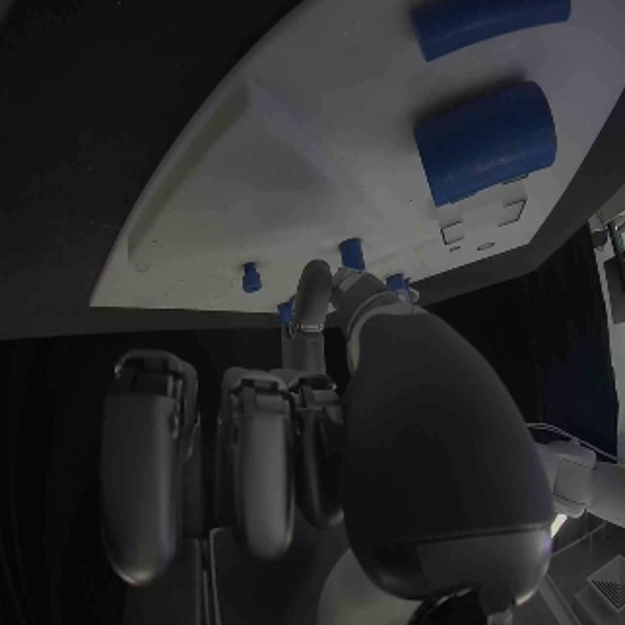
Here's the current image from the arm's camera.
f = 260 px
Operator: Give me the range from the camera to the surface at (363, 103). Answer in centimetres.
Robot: About 9.5 cm
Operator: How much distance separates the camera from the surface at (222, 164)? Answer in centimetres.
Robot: About 9.2 cm
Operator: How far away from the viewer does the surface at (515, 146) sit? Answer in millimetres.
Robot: About 79 mm
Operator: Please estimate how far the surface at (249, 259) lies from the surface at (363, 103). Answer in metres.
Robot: About 0.108 m
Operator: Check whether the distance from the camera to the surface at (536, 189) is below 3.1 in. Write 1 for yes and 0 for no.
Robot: 0
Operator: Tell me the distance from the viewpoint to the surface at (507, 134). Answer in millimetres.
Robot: About 79 mm
